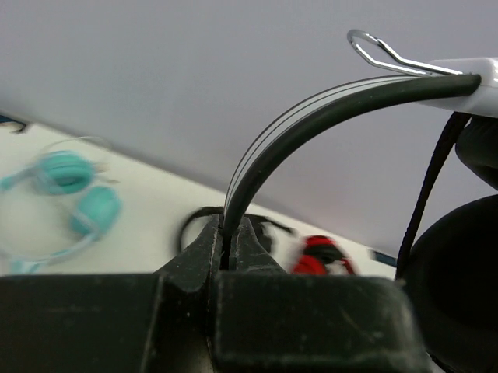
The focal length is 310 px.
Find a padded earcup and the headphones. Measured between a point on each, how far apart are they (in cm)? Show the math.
Padded earcup: at (99, 206), depth ≈ 48.9 cm
Headphones: at (59, 172), depth ≈ 49.6 cm
Gap in the image plane ≈ 8.8 cm
Depth gap = 49.6 − 48.9 = 0.7 cm
Distance = √(gap in the image plane² + depth gap²) = √(8.8² + 0.7²) = 8.8 cm
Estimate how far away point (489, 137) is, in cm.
12.3
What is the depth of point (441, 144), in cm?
14.6
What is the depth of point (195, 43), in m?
0.460
